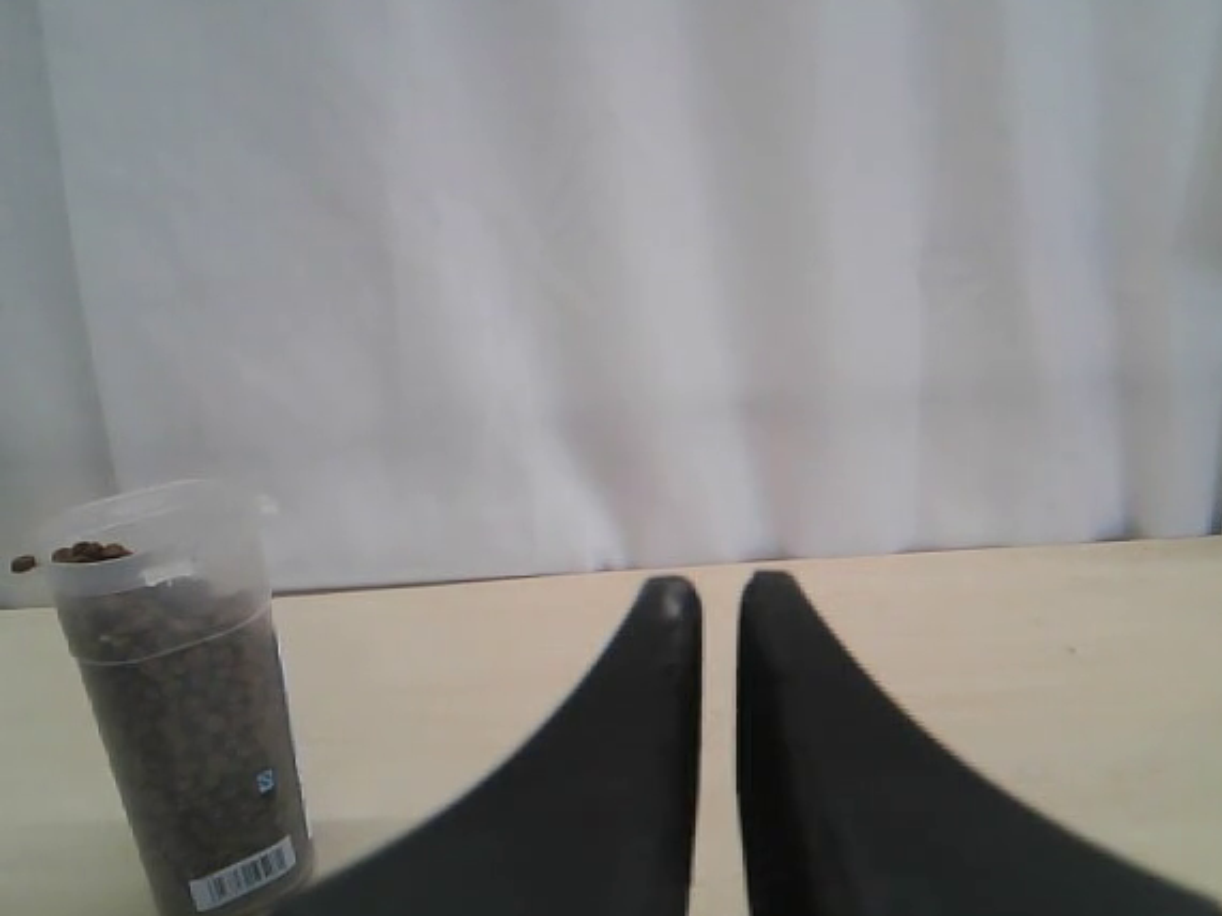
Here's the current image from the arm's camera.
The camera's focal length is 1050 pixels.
(1) how big is the container lengthwise
(Unit: meters) Return JSON.
Solution: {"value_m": 0.178}
(2) Give me the depth of the container. (Unit: meters) Return JSON.
Solution: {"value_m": 0.391}
